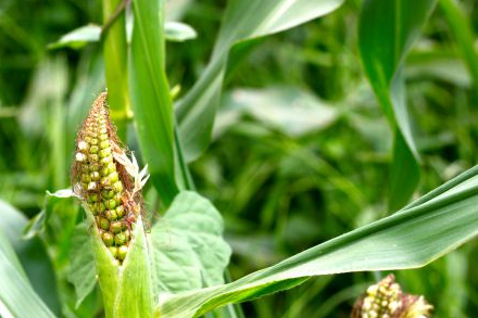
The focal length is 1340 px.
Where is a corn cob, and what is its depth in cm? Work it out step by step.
Position in the image: (107, 179)
Opposite edges: (98, 97), (122, 259)
Apparent size = sqrt((122 - 98)^2 + (259 - 97)^2) = 164 px
True size ≈ 10.3 cm
Distance from the camera = focal length * true size / apparent size = 1340 * 10.3 / 164 = 84.2 cm
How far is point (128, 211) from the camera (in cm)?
84.5
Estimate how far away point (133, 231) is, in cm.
84.3
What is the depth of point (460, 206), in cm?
83.6
